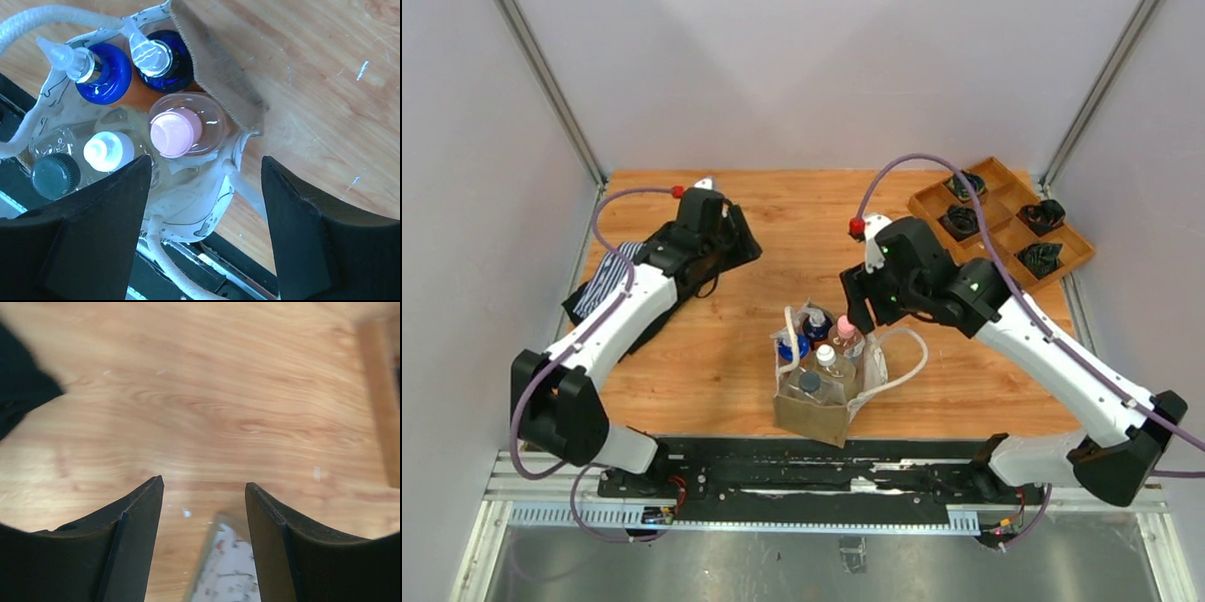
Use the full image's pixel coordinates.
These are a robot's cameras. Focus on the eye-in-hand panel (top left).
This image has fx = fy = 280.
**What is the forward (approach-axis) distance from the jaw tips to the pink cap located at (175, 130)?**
Estimated 2.9 cm.

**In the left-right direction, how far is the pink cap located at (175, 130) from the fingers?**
It's 2.0 cm to the left.

